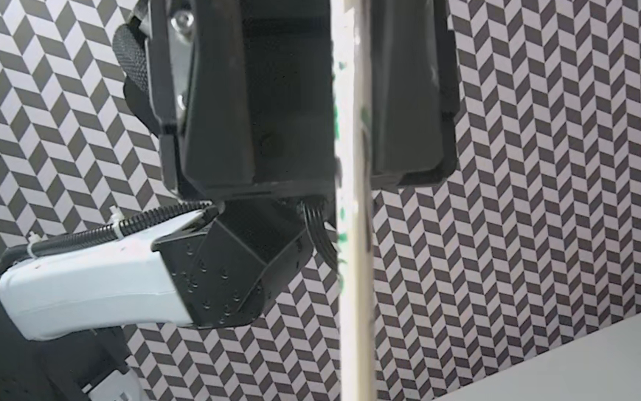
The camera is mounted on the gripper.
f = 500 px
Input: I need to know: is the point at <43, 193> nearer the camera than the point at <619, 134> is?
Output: yes
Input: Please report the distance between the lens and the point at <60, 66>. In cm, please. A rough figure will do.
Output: 62 centimeters
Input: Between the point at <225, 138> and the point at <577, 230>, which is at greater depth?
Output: the point at <577, 230>
